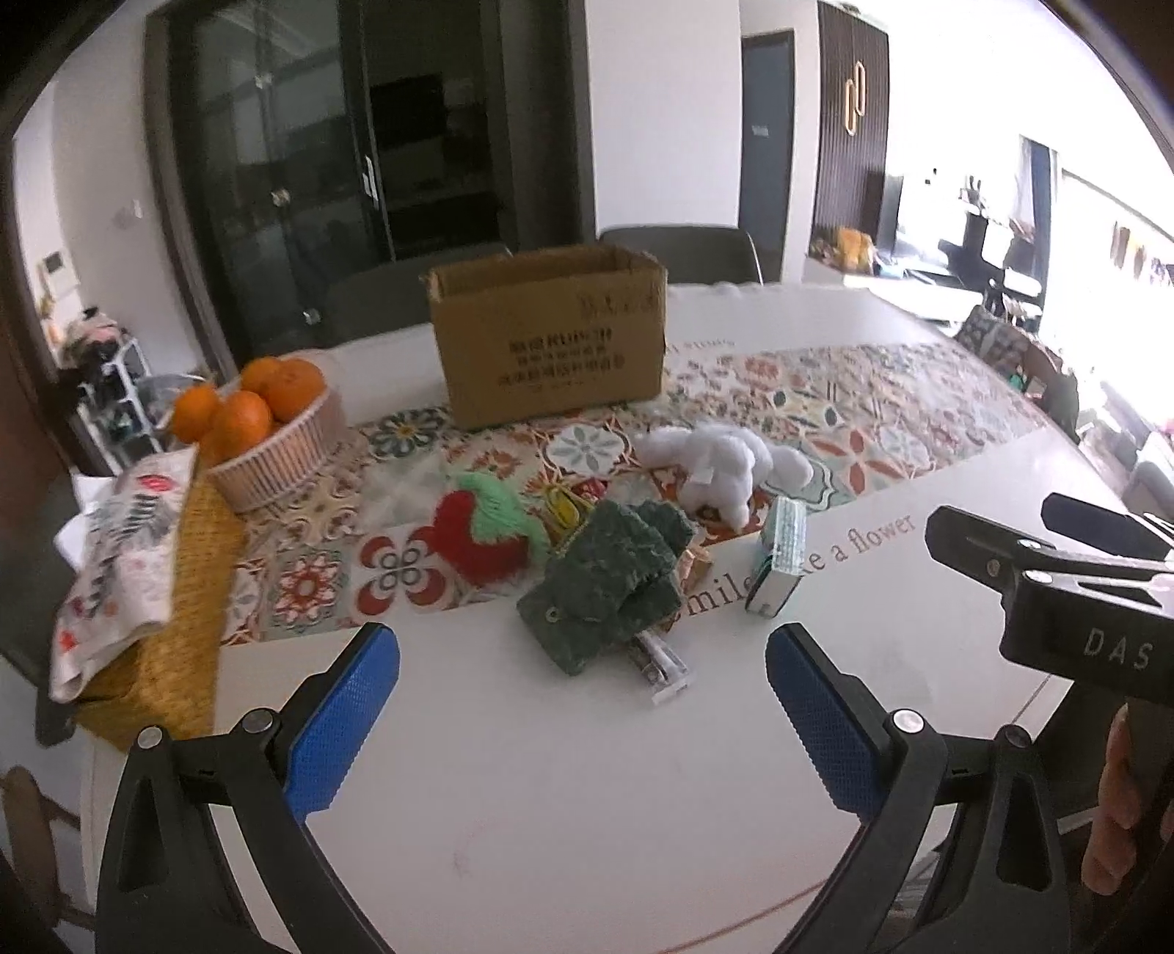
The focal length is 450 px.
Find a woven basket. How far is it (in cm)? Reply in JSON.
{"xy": [282, 455], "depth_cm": 38.7}
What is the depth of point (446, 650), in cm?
29.3
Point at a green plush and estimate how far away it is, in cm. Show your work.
Pixel: (616, 580)
Edges: (552, 660), (679, 508)
Span in the image = sqrt((679 - 552)**2 + (660 - 508)**2) = 198 px
Actual span ~ 12.7 cm
Distance from the camera = focal length * actual span / span in the image = 450 * 12.7 / 198 = 28.9 cm
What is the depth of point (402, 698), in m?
0.266
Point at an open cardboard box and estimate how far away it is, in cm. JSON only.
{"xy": [547, 337], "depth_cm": 41.6}
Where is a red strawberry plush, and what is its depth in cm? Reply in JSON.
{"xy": [469, 536], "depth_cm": 29.7}
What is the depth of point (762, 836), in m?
0.191
